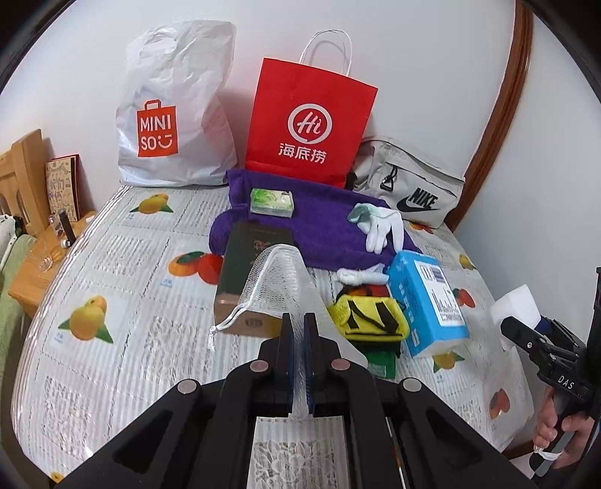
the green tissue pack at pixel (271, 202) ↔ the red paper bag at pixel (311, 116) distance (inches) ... 7.5
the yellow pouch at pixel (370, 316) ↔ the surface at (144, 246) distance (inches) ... 13.0
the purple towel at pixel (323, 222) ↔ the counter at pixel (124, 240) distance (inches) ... 13.8
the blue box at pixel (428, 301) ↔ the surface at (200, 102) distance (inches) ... 17.6
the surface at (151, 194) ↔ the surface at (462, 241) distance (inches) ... 37.3
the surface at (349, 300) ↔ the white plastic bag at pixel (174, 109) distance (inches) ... 15.3
